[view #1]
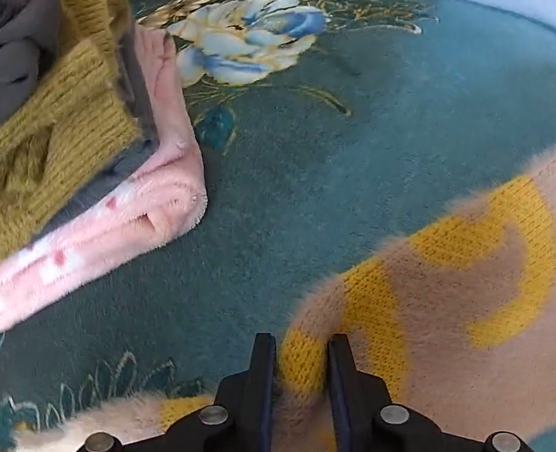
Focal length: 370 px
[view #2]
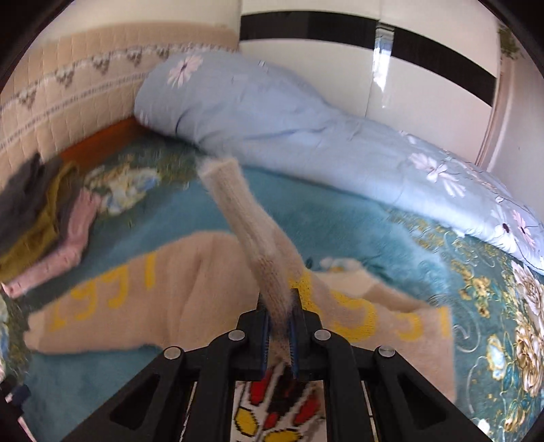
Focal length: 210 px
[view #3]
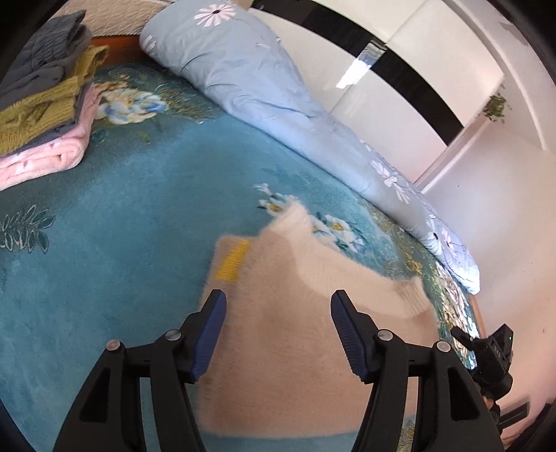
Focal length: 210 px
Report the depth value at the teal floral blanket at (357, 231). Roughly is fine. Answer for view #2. About 0.35 m
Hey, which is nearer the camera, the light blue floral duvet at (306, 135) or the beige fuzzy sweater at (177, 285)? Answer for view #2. The beige fuzzy sweater
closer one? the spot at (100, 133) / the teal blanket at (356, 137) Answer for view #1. The spot at (100, 133)
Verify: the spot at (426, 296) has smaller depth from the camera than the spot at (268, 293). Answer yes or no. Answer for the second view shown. No
